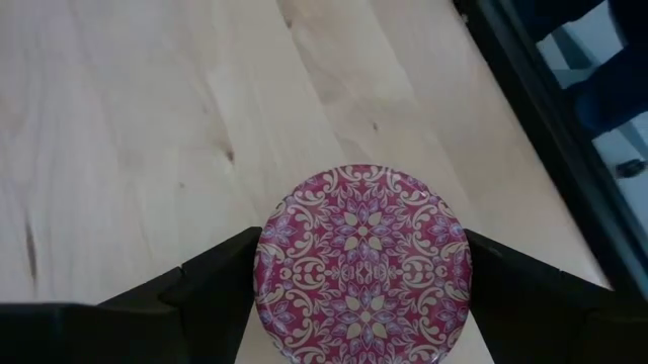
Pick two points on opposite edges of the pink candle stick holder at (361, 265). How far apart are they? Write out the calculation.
Physical size ≈ 5.8 cm
Opposite edges: (254, 264), (471, 264)
Size in pixels = 471 − 254 = 217 px
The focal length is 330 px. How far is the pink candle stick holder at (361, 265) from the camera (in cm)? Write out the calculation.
Distance from the camera = focal length × physical size ÷ size in pixels = 330 × 5.8 ÷ 217 = 8.8 cm
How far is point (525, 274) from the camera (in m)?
0.072
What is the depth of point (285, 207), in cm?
9.0
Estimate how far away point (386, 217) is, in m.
0.090
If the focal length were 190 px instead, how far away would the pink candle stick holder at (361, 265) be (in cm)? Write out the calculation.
Distance from the camera = focal length × physical size ÷ size in pixels = 190 × 5.8 ÷ 217 = 5.1 cm
